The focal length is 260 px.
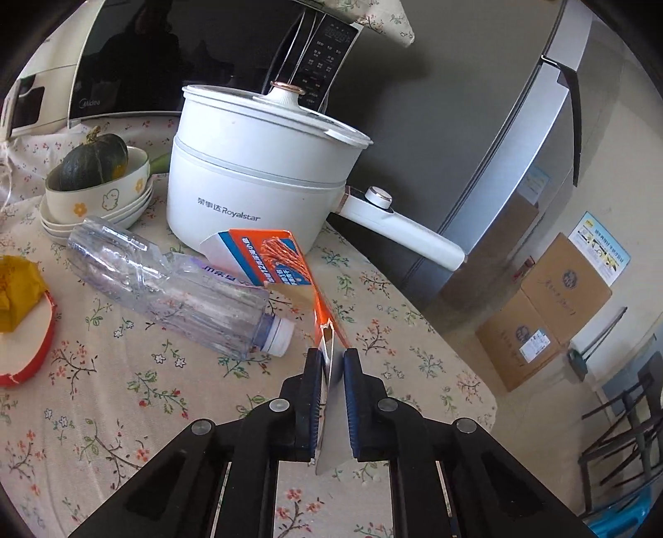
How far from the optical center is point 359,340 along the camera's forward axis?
0.277 meters

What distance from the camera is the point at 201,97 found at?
0.152 metres

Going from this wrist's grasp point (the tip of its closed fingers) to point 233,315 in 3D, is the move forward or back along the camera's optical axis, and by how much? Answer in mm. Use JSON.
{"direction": "forward", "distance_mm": 44}

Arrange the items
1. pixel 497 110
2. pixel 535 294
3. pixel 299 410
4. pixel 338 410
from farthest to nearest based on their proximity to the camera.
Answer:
pixel 535 294
pixel 497 110
pixel 338 410
pixel 299 410

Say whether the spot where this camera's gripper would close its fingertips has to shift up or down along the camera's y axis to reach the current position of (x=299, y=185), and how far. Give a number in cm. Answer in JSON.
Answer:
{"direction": "up", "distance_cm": 13.4}

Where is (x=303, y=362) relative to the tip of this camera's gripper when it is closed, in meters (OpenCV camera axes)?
(-0.029, 0.029, 0.098)

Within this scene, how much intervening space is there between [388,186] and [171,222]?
42.4 centimetres

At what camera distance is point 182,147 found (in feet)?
0.619

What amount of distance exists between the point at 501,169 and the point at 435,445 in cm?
42.6

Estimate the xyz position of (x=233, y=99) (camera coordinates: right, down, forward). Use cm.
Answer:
(-7.9, -15.3, 14.9)

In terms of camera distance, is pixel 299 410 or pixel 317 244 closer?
pixel 299 410

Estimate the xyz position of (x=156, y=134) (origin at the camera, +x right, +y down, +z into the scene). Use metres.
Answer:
(-0.294, -0.261, 0.287)

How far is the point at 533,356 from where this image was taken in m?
0.755

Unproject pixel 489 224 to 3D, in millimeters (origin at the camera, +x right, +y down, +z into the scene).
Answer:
(256, -109, 351)

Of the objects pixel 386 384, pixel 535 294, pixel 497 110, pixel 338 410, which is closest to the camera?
pixel 338 410

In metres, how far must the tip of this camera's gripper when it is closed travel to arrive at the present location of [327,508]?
0.122

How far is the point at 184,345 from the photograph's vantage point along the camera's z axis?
0.608ft

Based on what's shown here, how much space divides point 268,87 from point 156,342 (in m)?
0.416

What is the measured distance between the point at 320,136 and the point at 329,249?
0.214 metres

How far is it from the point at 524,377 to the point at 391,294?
87.0 cm

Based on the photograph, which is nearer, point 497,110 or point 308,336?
point 308,336

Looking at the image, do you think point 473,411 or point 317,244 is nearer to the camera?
point 473,411

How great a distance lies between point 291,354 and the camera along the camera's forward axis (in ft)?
0.747

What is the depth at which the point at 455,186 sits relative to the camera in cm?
38.8

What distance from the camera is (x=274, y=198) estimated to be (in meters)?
0.219

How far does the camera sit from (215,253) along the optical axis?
186 mm

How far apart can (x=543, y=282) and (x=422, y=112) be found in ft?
2.624
